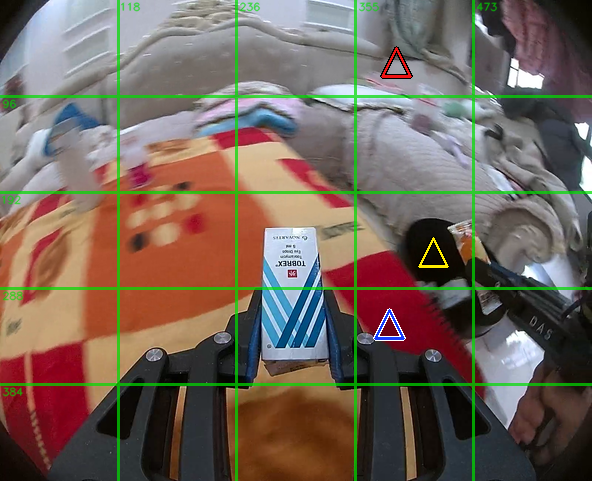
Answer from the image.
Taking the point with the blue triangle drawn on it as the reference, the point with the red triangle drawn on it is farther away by 115.5 cm.
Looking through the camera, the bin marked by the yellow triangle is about 34.7 cm away.
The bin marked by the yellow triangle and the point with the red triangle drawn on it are 193.8 cm apart.
